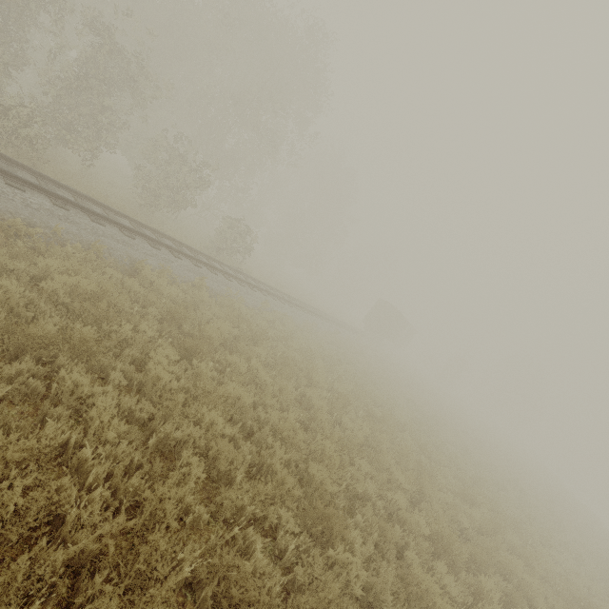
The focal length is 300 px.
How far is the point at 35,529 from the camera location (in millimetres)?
2852

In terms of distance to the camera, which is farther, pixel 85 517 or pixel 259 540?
pixel 259 540

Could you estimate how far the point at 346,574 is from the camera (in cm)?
430

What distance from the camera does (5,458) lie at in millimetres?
3035

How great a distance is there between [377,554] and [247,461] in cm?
269

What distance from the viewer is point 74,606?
8.01ft

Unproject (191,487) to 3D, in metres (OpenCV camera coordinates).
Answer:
(-1.46, 2.37, 3.95)

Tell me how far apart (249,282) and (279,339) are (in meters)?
4.87

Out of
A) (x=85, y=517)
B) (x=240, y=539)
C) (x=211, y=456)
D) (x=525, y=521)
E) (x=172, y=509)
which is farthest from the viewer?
(x=525, y=521)

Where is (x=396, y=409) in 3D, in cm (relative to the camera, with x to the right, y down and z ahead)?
(429, 491, 1422)

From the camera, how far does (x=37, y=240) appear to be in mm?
6980

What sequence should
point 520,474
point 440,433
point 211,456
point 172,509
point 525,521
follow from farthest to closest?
point 520,474
point 440,433
point 525,521
point 211,456
point 172,509

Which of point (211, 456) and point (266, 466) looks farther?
point (266, 466)

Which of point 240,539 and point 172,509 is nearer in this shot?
point 172,509

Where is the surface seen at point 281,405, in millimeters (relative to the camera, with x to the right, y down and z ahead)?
(-596, 2591, 7785)

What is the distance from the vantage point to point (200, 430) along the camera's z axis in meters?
5.04

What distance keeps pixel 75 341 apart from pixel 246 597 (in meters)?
4.03

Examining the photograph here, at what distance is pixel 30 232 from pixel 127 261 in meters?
2.39

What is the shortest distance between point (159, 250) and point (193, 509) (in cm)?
941
